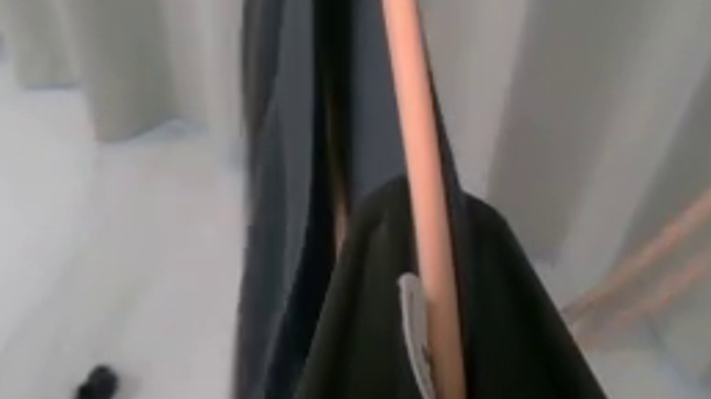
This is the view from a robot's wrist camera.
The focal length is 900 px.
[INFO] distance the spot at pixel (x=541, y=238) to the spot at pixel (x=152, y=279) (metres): 0.6
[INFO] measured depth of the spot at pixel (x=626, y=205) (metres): 1.1
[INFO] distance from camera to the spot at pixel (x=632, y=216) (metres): 1.1
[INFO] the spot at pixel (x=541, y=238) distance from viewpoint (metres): 1.3
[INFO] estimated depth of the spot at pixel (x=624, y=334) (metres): 1.3
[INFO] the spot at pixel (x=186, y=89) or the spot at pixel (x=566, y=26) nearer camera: spot at pixel (x=566, y=26)
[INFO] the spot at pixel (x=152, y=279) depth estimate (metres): 1.3
